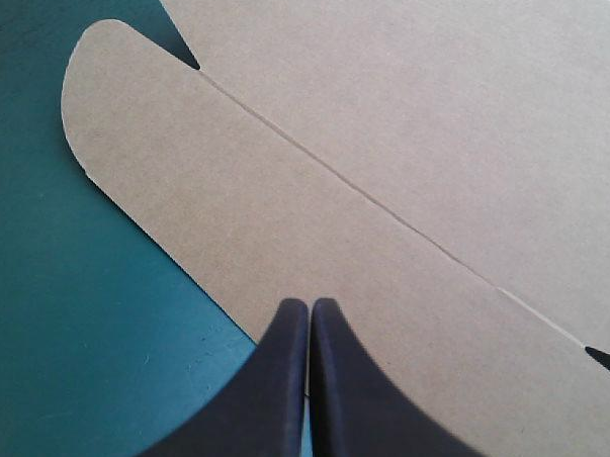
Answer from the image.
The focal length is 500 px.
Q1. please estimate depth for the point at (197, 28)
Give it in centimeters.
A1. around 42.3 centimeters

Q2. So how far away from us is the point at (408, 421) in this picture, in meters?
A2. around 0.073 meters

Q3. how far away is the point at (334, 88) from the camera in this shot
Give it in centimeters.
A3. around 38.3 centimeters

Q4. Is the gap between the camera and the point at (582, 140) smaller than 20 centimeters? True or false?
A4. false

